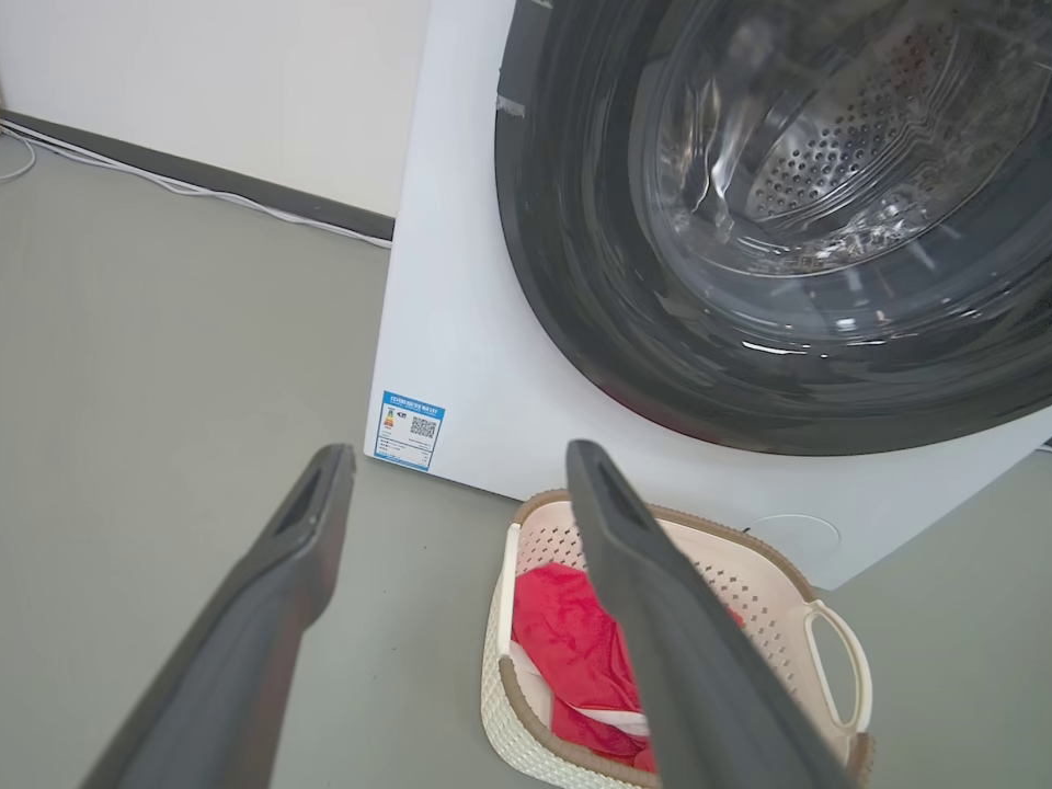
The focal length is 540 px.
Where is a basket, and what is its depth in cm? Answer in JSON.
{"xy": [750, 573], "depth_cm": 52.3}
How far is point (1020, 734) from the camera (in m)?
0.57
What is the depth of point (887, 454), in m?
0.49
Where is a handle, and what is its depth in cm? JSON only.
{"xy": [857, 724], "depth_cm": 39.2}
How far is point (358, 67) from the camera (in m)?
0.89
